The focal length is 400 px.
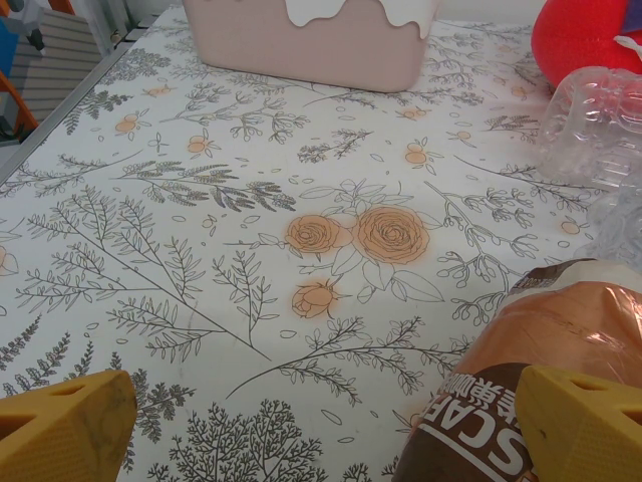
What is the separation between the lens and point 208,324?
0.576 feet

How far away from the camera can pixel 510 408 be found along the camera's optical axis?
99mm

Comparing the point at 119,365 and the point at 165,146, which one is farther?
the point at 165,146

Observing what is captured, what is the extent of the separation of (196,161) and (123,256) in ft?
0.254

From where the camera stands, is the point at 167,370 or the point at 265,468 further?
the point at 167,370

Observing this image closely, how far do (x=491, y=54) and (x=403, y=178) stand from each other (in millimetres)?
180

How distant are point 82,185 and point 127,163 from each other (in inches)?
1.14

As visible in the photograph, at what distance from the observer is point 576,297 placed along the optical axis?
0.369ft

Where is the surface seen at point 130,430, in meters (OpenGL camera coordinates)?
(-0.045, -0.045, -0.094)

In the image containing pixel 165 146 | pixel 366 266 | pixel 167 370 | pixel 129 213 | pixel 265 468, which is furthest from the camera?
pixel 165 146

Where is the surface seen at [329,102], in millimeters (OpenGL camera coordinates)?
(9, 100, -285)

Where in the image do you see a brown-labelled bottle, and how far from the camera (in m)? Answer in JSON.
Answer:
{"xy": [543, 331], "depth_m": 0.110}

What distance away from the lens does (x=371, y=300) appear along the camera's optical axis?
0.183 m

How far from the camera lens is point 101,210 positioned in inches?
8.64

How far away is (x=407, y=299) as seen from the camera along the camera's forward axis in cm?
18.4

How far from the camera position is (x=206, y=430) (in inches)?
5.83

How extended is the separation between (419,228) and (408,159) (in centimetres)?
5.7

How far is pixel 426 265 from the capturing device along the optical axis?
19.6 centimetres
